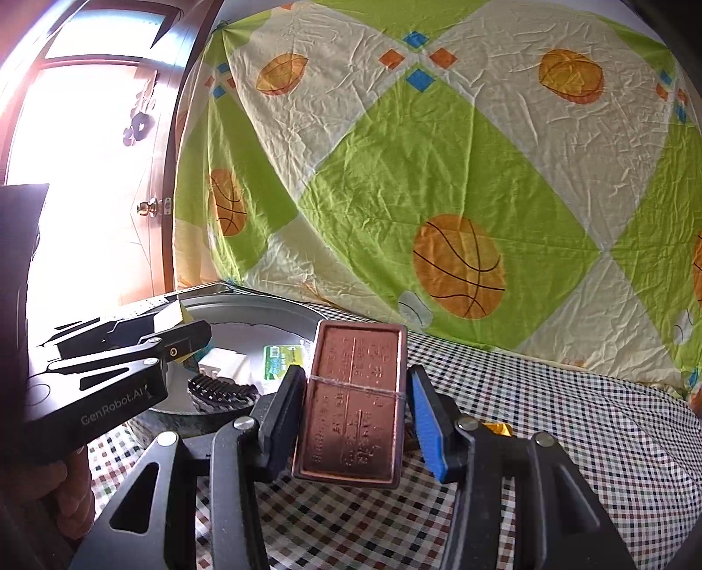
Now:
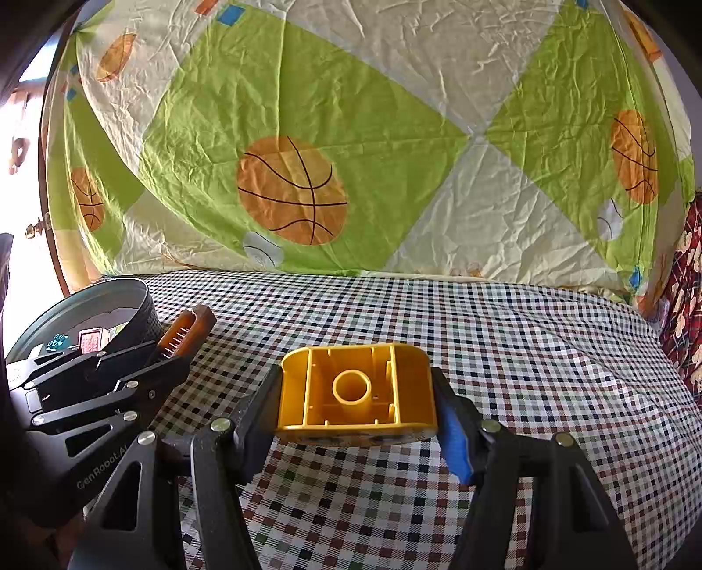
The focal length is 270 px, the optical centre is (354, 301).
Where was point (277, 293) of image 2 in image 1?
[430, 354]
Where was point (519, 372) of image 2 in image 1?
[607, 443]
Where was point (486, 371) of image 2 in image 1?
[588, 439]
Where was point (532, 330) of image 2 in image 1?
[617, 414]
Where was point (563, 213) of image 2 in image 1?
[651, 320]
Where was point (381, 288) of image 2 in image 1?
[512, 366]
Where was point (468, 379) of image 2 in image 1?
[578, 443]
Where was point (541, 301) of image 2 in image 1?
[624, 393]
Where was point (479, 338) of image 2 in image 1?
[583, 416]
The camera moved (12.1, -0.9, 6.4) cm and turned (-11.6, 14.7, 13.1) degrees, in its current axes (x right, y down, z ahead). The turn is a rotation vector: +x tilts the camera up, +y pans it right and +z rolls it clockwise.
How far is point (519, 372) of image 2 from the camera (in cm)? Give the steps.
In image 1: (607, 443)
Lens distortion: too large to triangulate
Depth ≈ 21.6 cm
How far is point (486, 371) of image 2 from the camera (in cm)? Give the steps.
In image 1: (588, 439)
Lens distortion: too large to triangulate
Depth ≈ 22.2 cm
